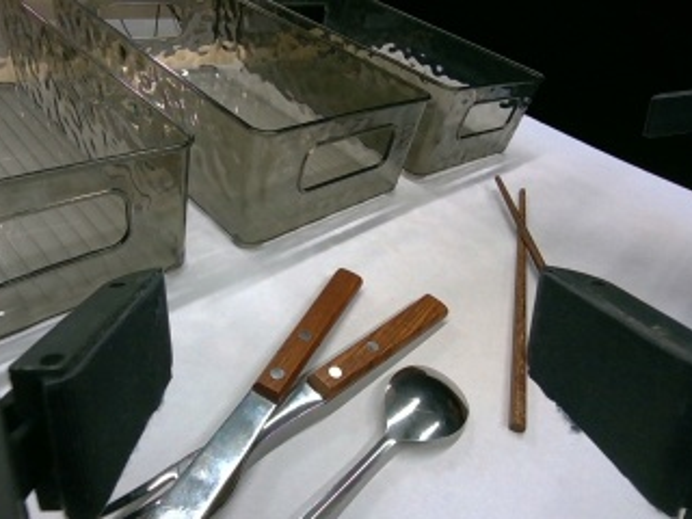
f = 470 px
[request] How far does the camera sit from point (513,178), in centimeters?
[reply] 44.0
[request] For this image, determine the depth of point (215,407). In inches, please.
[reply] 7.6
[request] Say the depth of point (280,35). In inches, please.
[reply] 16.0
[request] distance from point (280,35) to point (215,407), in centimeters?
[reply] 33.5
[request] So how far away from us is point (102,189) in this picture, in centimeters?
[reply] 18.4
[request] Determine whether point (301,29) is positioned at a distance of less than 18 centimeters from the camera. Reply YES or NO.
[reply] NO
